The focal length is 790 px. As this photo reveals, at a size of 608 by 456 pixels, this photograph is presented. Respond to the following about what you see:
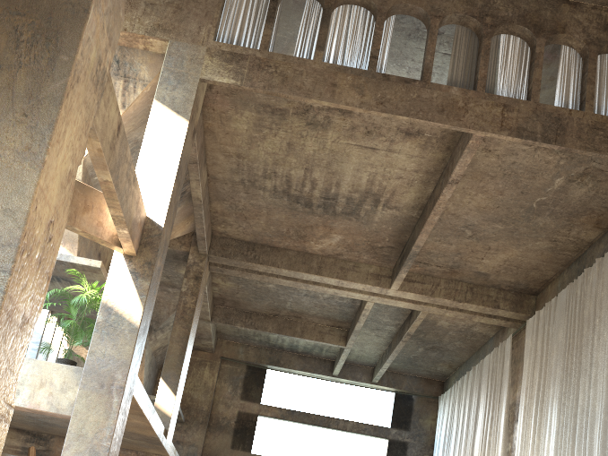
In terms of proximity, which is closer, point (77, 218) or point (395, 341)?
point (77, 218)

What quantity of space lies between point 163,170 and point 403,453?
18.2 metres

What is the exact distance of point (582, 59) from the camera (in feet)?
44.8

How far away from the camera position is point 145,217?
1152 cm

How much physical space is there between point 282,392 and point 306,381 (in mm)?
1980

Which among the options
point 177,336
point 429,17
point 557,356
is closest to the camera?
point 429,17

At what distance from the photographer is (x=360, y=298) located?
20194 mm

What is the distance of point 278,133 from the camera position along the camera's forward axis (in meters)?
14.8

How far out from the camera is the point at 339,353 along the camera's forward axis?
2620cm

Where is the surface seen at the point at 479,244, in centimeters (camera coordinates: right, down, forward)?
(384, 37, 1747)

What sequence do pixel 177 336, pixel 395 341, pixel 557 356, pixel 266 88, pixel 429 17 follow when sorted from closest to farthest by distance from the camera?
pixel 266 88
pixel 429 17
pixel 557 356
pixel 177 336
pixel 395 341

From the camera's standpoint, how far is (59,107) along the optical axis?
14.3ft

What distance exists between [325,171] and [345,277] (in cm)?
427

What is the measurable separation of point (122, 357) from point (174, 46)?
5.08m

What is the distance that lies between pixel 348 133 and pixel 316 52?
1.87 meters

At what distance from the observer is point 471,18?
1354cm

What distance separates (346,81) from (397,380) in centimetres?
1694

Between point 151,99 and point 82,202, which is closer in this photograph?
point 82,202

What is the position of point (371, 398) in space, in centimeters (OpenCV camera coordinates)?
(491, 1227, 5602)

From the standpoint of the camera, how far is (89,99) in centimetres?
484

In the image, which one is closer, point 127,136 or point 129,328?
point 129,328

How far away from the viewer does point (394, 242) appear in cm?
1813

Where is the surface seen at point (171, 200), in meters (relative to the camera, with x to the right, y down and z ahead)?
(-1.96, -0.40, 11.82)
